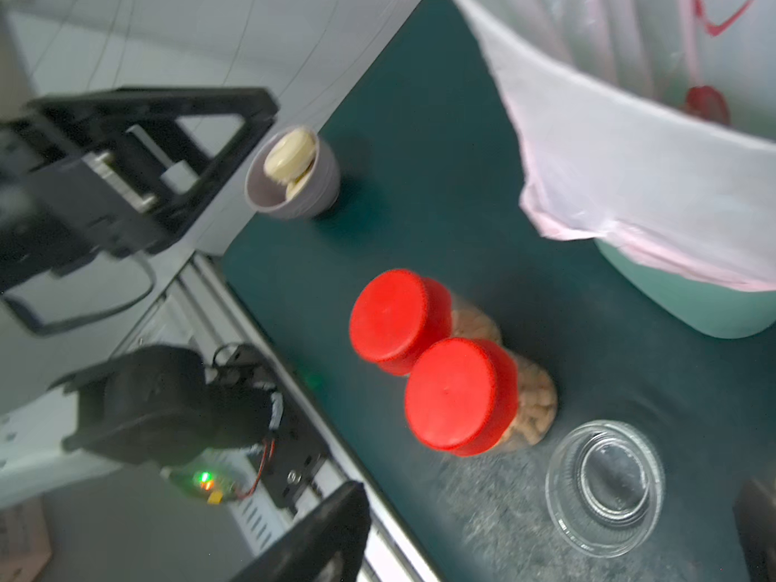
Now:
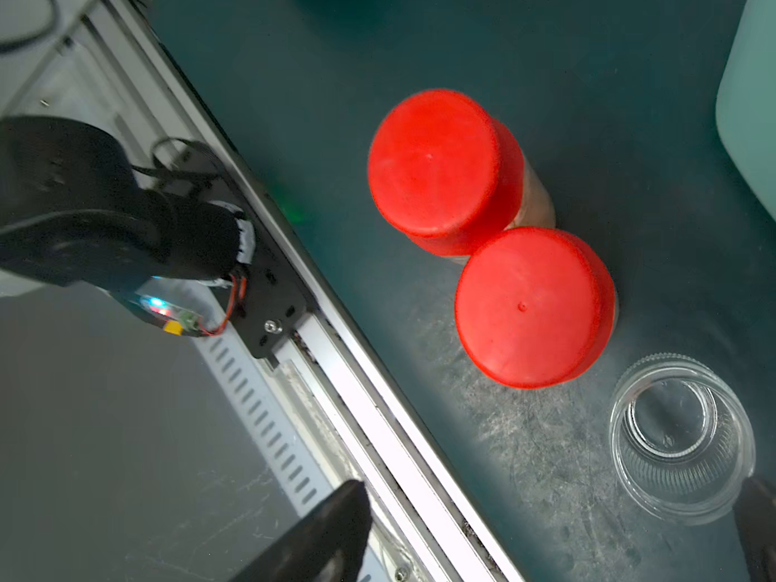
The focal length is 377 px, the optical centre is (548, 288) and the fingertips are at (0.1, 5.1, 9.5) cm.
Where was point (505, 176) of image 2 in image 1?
[434, 310]
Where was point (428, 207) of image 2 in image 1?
[386, 341]
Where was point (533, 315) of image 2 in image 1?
[453, 394]
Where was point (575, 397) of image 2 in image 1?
[539, 481]
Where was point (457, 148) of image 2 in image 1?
[401, 300]
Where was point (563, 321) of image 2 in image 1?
[471, 392]
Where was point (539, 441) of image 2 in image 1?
[514, 531]
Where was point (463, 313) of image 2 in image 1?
[411, 407]
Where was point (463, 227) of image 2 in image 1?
[408, 349]
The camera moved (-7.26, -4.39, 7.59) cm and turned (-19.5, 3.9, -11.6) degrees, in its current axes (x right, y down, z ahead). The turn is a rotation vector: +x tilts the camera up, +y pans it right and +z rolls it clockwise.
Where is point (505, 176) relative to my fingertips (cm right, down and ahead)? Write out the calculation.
Match in image 1: (434, 310)
Lens distortion: small
With the camera's turn undone = (434, 310) rotated by (19.5, -3.9, 11.6) degrees = (410, 150)
Disparity in x = 410 - 505 = -95 px
Pixels from centre = 410 - 548 = -138 px
Depth = (focal length * move right - pixels from centre * move ahead) / disparity = (377 * (-7.26) - (-138) * 7.59) / (-95) = (-2737.02 - (-1047.42)) / (-95) = -1689.6 / (-95) = 17.8 cm
Right of the camera ~ -2.1 cm
Down from the camera ~ -4.9 cm
Offset = (right, down, depth) - fingertips = (-2.1, -4.9, 17.8) - (0.1, 5.1, 9.5) = (-2.2, -10.0, 8.3) cm
Between the fingers? no
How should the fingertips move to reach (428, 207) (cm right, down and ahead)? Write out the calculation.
Match in image 1: (386, 341)
Lens distortion: small
With the camera's turn undone = (386, 341) rotated by (19.5, -3.9, 11.6) degrees = (355, 173)
Disparity in x = 355 - 428 = -73 px
Pixels from centre = 355 - 548 = -193 px
Depth = (focal length * move right - pixels from centre * move ahead) / disparity = (377 * (-7.26) - (-193) * 7.59) / (-73) = (-2737.02 - (-1464.87)) / (-73) = -1272.15 / (-73) = 17.4 cm
Right of the camera ~ -5.6 cm
Down from the camera ~ -3.5 cm
Offset = (right, down, depth) - fingertips = (-5.6, -3.5, 17.4) - (0.1, 5.1, 9.5) = (-5.7, -8.6, 7.9) cm
Between the fingers? no
